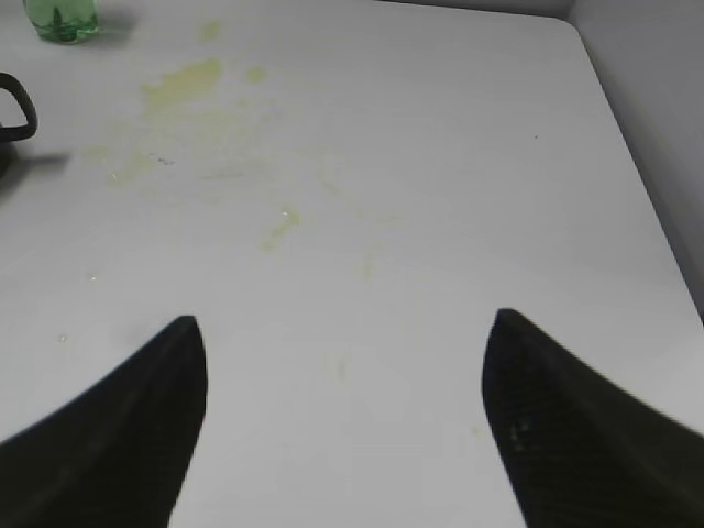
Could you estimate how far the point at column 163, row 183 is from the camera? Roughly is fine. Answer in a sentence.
The range from the camera to the point at column 163, row 183 is 42 centimetres.

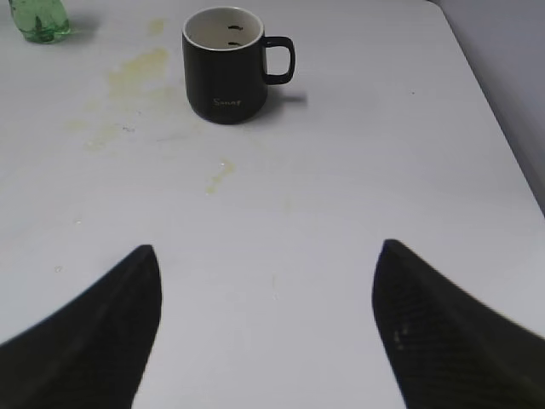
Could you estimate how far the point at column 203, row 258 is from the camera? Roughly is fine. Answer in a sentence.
The range from the camera to the point at column 203, row 258 is 35 centimetres.

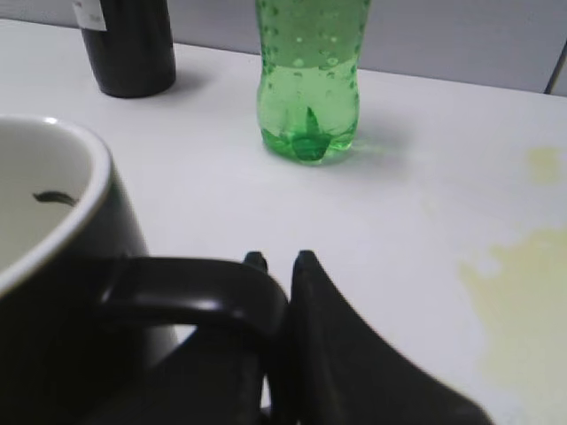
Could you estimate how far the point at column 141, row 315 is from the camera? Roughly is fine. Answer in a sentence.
The range from the camera to the point at column 141, row 315 is 7 centimetres.

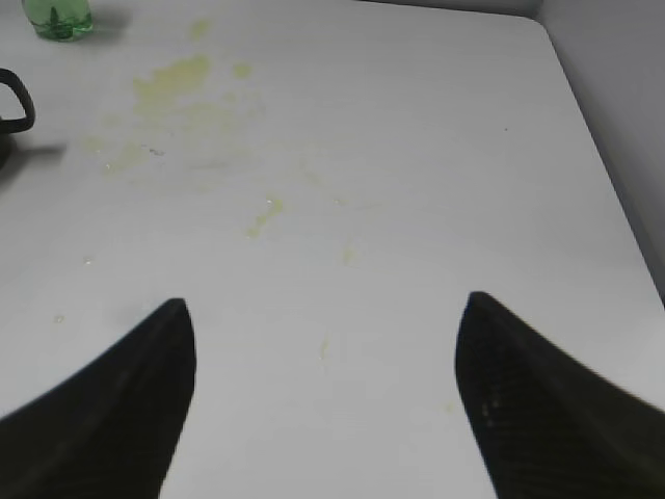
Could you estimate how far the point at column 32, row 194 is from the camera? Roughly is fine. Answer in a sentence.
The range from the camera to the point at column 32, row 194 is 39 centimetres.

